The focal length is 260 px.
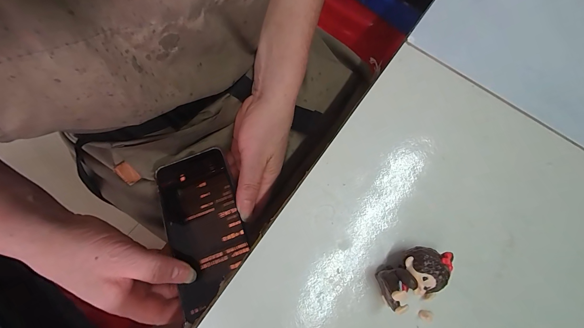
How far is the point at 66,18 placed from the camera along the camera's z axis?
128mm

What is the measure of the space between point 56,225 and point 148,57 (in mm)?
152

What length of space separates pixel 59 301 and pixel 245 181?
0.41 metres

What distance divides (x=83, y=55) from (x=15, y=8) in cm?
2.9

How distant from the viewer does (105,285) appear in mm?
204

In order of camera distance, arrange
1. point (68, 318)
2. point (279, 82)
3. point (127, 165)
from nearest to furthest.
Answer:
point (279, 82) < point (127, 165) < point (68, 318)

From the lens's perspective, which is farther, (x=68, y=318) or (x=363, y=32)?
(x=363, y=32)

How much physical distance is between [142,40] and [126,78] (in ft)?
0.08

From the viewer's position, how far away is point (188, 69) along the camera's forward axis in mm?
201

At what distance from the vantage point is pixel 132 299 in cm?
21.3

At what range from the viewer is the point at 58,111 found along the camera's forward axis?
150 millimetres

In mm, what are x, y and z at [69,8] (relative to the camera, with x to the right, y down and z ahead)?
(-110, -77, 128)

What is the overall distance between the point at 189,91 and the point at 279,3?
0.447 ft

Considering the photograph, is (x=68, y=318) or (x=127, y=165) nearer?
(x=127, y=165)

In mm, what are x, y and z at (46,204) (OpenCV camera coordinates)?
(-215, 36, 225)

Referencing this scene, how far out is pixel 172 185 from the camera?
267mm

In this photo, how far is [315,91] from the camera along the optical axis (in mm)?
299

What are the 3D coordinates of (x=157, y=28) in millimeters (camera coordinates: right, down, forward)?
(-82, -83, 158)

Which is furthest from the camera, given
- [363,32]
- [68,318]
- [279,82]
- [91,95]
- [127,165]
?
[363,32]

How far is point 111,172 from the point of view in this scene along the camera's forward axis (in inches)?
11.30

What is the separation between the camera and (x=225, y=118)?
0.915ft

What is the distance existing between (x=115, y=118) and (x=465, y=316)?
256 millimetres

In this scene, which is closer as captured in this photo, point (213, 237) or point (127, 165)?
point (213, 237)
